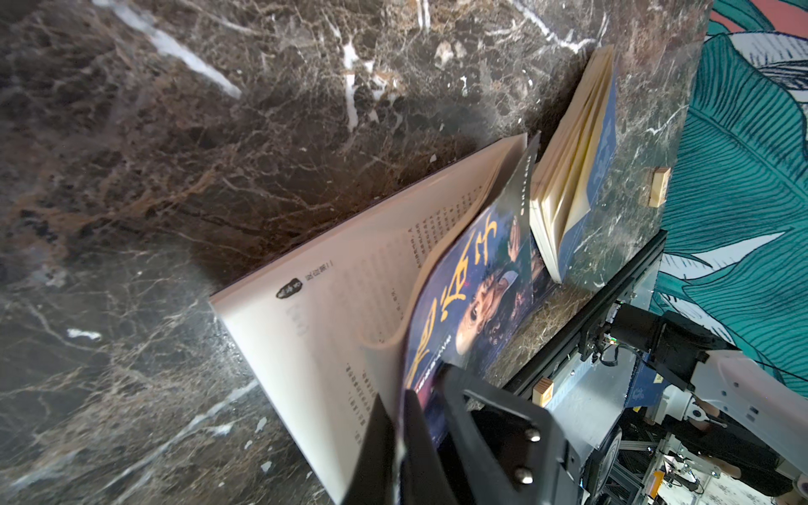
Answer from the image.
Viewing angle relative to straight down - 42 deg
